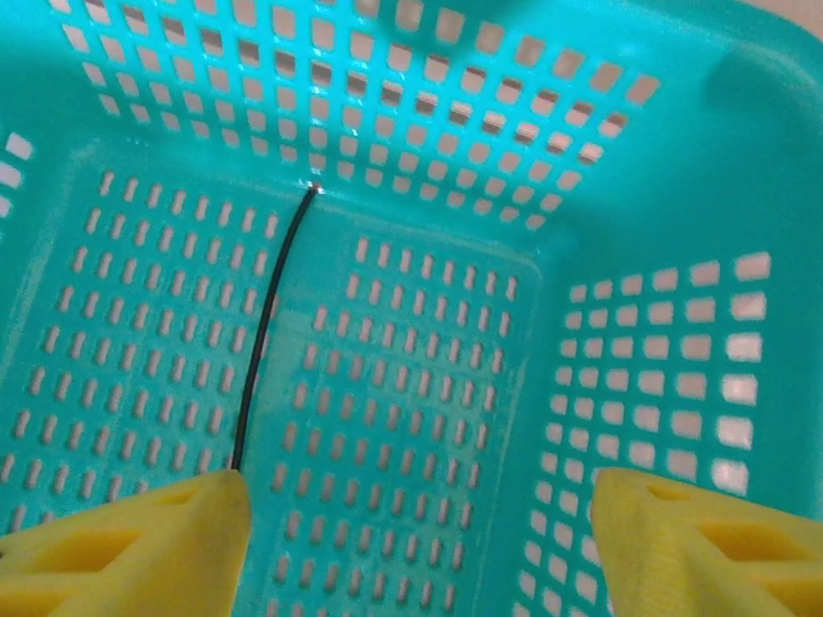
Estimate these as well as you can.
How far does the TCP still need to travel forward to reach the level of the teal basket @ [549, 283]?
Approx. 118 mm.
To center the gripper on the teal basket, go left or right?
Looks like right.
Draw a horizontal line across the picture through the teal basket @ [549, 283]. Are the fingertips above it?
No.
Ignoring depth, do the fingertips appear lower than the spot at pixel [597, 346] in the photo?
Yes.
